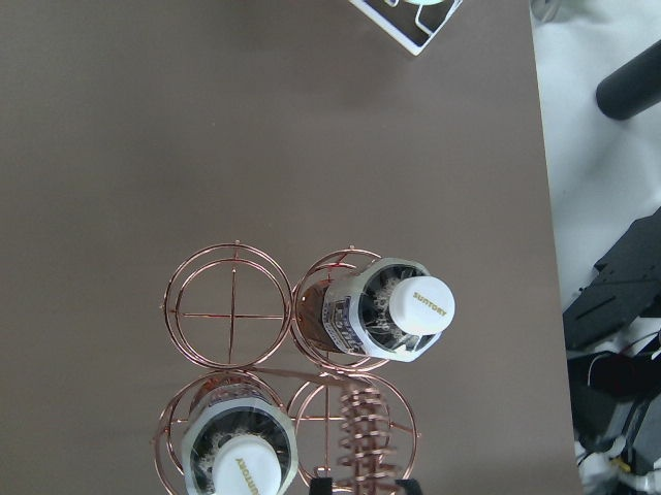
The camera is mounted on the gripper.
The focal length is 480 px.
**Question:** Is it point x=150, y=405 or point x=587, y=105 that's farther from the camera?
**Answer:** Point x=587, y=105 sits farther back.

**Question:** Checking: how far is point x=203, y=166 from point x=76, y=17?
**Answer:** It's about 223 mm.

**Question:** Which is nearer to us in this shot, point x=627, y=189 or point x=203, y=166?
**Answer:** Point x=203, y=166 is in front.

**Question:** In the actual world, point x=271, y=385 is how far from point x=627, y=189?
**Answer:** I get 585 mm.

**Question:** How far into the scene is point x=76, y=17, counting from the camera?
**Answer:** About 538 mm from the camera.

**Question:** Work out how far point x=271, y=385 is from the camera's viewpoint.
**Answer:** It's about 518 mm away.

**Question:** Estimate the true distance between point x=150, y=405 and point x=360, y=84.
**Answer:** About 429 mm.

